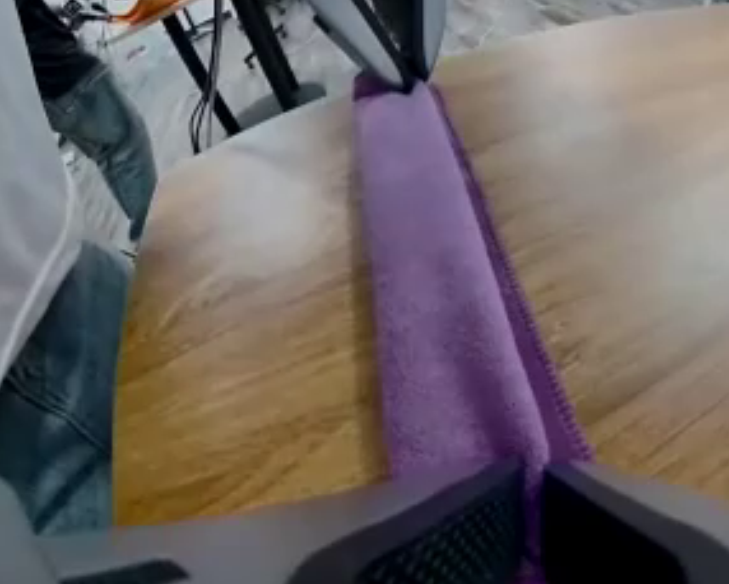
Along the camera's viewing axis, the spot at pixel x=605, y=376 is 118 millimetres out.
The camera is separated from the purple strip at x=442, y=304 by 151 millimetres.
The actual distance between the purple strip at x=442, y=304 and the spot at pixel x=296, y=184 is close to 148 millimetres.
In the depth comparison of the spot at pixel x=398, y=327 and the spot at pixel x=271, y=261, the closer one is the spot at pixel x=398, y=327.
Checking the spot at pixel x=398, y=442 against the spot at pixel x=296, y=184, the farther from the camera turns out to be the spot at pixel x=296, y=184.
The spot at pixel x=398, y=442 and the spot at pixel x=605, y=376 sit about 82 millimetres from each other.
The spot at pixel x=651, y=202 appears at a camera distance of 145 millimetres.
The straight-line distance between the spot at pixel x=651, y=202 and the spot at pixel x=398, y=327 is 135 millimetres.
